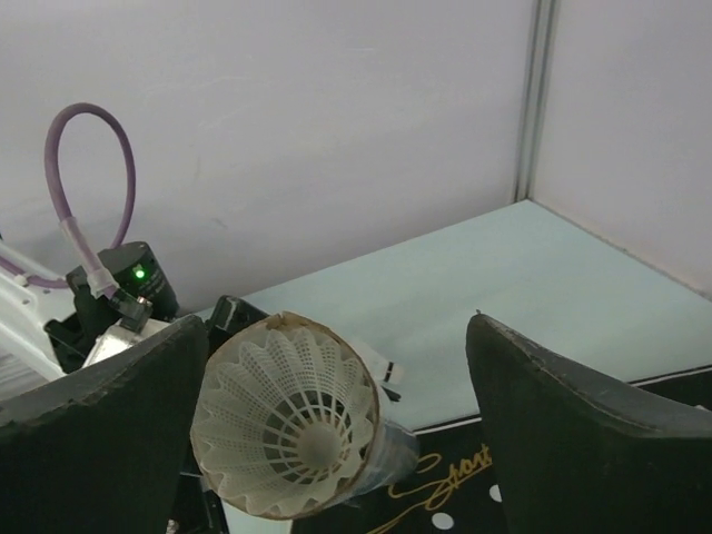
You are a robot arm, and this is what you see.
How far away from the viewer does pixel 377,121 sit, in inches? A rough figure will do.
Close to 31 inches.

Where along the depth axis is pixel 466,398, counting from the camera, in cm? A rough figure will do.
Pixel 466,398 sits about 59 centimetres away.

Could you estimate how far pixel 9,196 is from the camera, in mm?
Roughly 612 millimetres.

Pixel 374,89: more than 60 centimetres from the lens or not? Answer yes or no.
Yes.

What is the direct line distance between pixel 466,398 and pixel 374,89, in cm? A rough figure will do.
Approximately 48 centimetres.

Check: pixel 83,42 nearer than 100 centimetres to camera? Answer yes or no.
Yes.

